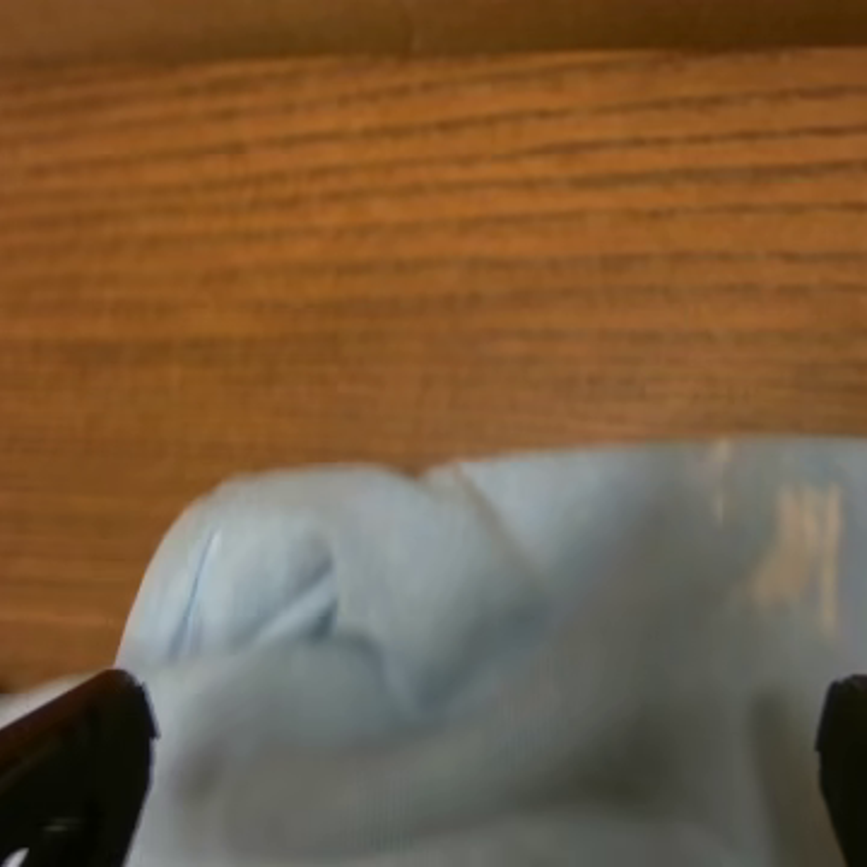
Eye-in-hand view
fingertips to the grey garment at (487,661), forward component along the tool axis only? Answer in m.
0.030
